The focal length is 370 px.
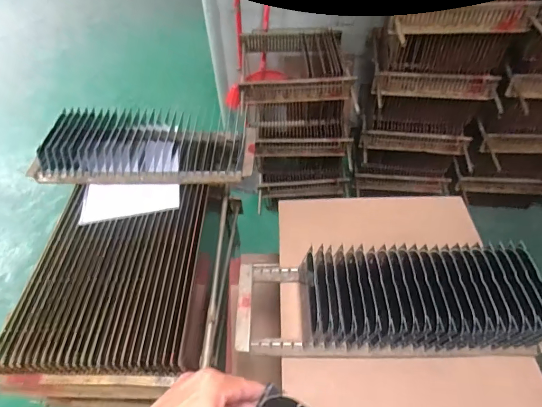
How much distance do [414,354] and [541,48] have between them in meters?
1.17

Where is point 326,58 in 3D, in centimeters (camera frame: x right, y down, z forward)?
(20.9, -54.7, 138.4)

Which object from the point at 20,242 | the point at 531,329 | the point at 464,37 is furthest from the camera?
the point at 20,242

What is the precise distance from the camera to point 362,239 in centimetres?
81.4

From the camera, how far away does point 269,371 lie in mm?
813

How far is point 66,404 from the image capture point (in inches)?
34.06

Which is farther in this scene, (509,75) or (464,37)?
(509,75)

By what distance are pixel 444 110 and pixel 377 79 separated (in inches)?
11.54

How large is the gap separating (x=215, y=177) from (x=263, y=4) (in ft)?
3.32

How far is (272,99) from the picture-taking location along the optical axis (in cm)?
135.4

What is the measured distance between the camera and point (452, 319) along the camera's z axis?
58.4cm

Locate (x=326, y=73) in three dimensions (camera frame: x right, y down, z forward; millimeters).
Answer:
(199, -462, 1311)

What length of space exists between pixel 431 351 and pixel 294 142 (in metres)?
1.05

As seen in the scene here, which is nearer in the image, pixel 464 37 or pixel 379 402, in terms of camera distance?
pixel 379 402

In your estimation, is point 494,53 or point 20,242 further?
point 20,242

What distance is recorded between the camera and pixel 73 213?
2.784ft

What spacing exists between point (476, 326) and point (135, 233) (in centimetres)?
68.1

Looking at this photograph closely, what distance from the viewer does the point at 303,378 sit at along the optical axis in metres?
0.64

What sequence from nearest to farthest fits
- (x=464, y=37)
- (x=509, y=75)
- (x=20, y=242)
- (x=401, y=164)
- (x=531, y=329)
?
(x=531, y=329) → (x=464, y=37) → (x=509, y=75) → (x=401, y=164) → (x=20, y=242)

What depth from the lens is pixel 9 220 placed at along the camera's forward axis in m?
1.97

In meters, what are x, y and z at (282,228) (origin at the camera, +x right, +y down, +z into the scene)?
(0.027, 0.058, 0.847)

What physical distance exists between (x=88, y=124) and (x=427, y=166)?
4.406 feet

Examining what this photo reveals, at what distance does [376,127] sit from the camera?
4.811 ft
